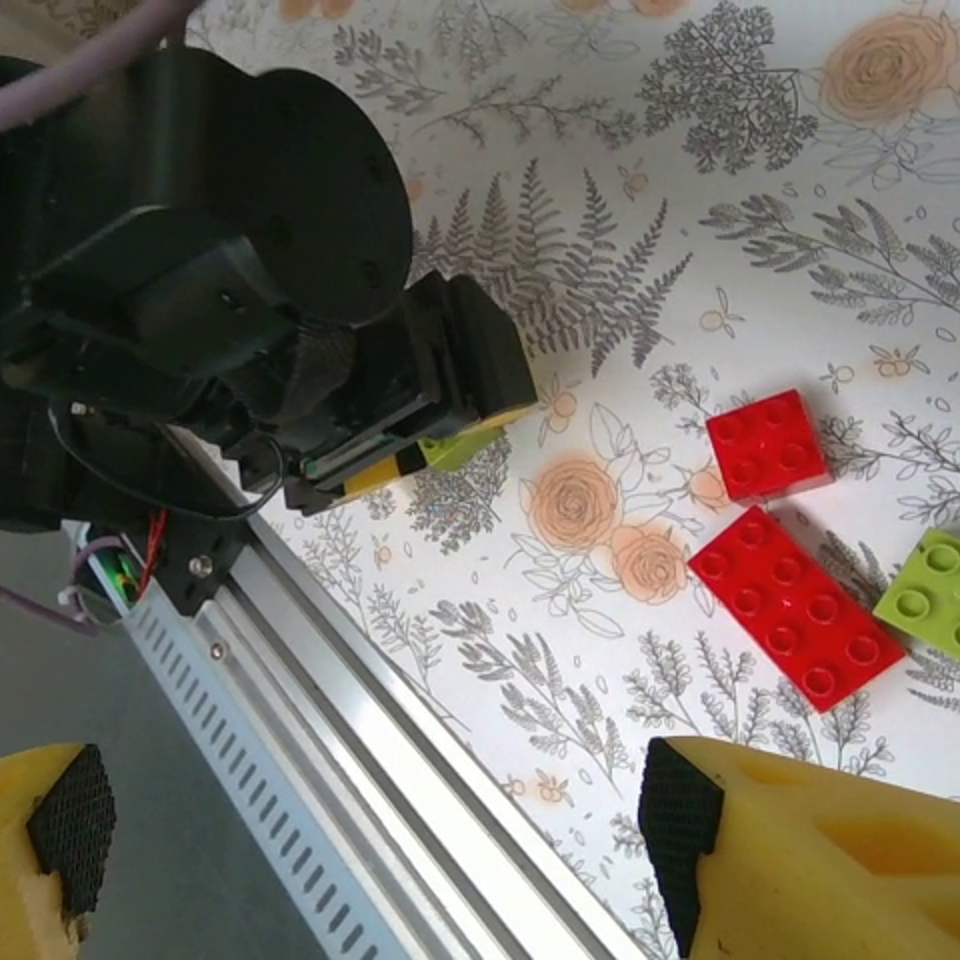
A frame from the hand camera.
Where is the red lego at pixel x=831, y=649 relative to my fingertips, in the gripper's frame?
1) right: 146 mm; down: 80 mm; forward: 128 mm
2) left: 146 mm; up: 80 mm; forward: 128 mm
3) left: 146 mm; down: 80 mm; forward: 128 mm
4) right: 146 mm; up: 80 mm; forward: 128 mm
1) right: 146 mm; down: 80 mm; forward: 128 mm

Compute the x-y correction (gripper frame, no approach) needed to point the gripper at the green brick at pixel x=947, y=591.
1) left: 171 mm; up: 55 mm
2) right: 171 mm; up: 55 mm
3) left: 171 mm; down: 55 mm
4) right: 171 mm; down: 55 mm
4) right: 171 mm; down: 55 mm

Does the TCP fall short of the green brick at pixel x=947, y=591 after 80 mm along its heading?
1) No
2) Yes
2) Yes

